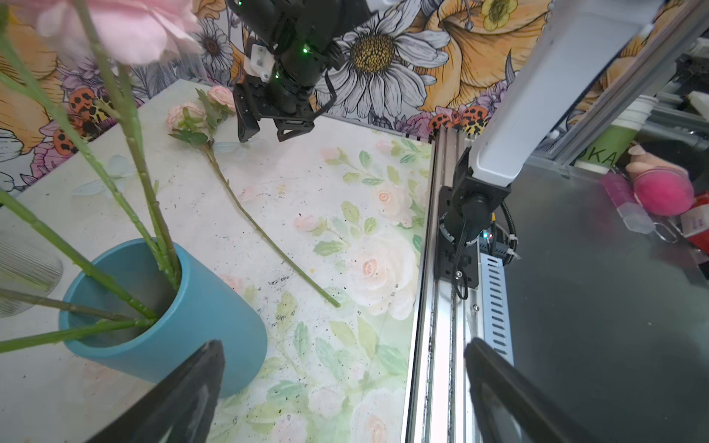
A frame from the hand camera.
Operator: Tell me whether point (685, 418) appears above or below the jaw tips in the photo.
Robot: Below
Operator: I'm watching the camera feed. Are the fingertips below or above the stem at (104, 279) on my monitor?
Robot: Below
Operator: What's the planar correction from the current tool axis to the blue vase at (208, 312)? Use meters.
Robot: Left: 0.101 m and down: 0.054 m
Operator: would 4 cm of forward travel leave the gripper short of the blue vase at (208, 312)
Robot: Yes
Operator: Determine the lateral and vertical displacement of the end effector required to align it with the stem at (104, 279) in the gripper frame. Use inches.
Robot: Left: 6.2 in and down: 0.8 in
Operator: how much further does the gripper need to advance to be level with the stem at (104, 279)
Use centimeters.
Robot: Approx. 6.5 cm
